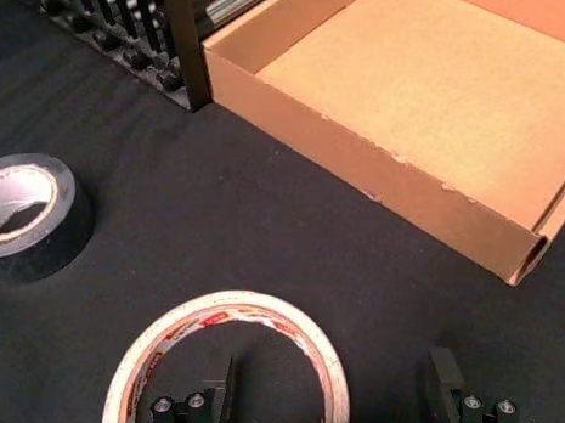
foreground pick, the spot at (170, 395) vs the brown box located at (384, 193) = The spot at (170, 395)
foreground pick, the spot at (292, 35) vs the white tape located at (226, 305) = The white tape located at (226, 305)
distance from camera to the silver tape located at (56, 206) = 22 cm
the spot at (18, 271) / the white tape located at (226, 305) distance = 9 cm
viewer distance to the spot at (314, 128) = 24 cm
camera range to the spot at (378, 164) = 22 cm
